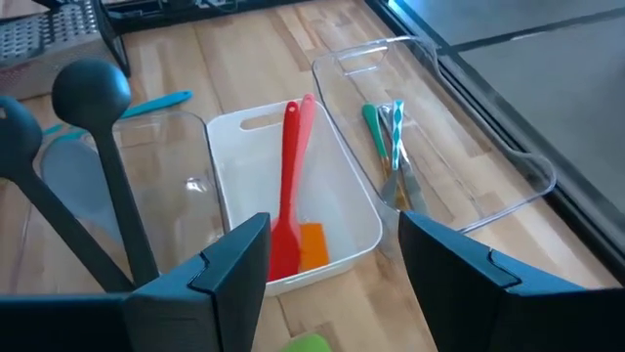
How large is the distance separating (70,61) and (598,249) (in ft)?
2.388

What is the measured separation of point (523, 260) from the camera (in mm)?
362

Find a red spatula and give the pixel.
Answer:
[290, 186]

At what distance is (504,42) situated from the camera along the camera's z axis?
2.088m

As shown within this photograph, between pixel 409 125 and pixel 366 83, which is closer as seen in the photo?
pixel 409 125

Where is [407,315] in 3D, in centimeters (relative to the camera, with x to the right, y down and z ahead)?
(10.0, 14.7, 32.6)

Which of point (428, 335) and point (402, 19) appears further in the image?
point (402, 19)

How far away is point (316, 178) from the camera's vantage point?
412 mm

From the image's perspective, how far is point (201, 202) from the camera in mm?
387

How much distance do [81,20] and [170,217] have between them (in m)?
0.342

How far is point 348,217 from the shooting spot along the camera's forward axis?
1.248 ft

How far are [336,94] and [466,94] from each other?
206 mm

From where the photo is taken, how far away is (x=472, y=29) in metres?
2.155

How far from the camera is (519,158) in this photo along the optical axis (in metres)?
0.436

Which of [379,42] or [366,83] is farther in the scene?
[379,42]

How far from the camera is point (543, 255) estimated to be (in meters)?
0.366

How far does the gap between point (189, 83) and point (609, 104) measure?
7.564 ft

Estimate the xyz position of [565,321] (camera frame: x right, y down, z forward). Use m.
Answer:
(0.038, 0.022, 0.047)
